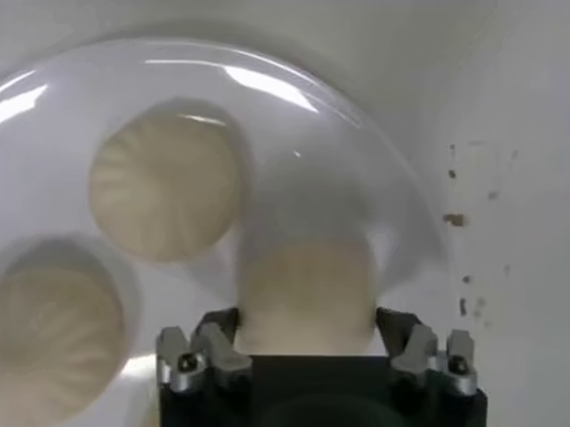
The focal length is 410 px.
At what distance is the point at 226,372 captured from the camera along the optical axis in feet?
0.469

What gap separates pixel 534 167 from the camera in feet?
0.873

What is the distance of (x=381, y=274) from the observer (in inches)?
9.42

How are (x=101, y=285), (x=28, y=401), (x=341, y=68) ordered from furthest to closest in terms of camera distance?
(x=341, y=68) → (x=101, y=285) → (x=28, y=401)

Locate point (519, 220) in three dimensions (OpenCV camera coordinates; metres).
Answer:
(0.152, 0.005, 0.263)

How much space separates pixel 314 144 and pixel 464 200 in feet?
0.346

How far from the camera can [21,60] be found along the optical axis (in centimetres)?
23.8

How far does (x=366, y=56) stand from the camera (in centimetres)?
25.9

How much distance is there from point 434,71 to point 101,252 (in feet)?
0.758

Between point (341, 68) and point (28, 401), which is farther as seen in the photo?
point (341, 68)

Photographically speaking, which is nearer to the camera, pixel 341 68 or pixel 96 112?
pixel 96 112

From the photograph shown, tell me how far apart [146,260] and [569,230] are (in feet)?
0.873

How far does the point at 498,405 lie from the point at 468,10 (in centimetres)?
25.5

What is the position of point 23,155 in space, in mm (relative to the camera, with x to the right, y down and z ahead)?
(-137, -30, 215)

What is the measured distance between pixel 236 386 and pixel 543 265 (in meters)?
0.222

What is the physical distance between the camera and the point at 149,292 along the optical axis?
23.1 cm

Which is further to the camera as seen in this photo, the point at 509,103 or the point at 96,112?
the point at 509,103

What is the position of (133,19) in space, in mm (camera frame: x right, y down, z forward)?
(-90, -115, 245)

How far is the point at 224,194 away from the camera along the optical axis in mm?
220

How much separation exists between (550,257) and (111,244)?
273 millimetres

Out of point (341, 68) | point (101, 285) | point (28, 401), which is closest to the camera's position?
point (28, 401)

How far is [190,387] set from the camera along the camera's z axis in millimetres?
141

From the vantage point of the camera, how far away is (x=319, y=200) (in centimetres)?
23.8
